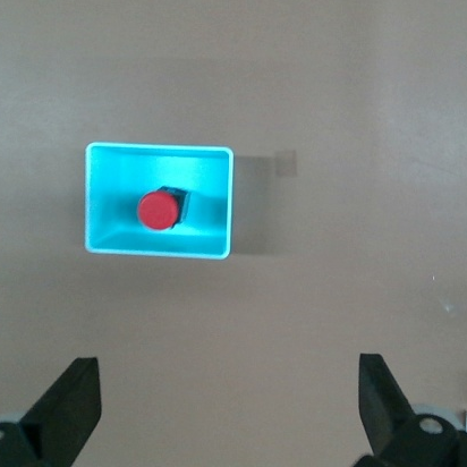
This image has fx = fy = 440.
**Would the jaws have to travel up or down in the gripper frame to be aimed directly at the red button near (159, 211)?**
up

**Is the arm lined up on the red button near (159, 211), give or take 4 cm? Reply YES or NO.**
NO

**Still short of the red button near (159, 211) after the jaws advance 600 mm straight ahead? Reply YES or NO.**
NO

